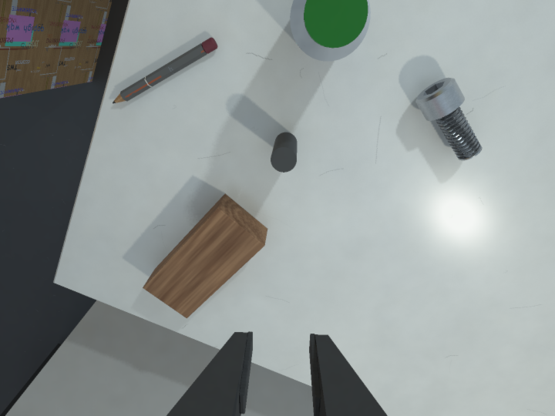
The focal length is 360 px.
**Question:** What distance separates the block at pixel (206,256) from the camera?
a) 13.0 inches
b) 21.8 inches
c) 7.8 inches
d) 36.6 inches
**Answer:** a)

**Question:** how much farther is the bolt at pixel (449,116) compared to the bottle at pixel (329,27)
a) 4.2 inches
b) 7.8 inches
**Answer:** a)

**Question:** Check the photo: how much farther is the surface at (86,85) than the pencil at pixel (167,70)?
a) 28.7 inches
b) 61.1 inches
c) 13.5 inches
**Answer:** a)

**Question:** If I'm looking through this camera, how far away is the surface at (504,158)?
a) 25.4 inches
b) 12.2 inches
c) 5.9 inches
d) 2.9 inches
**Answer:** b)

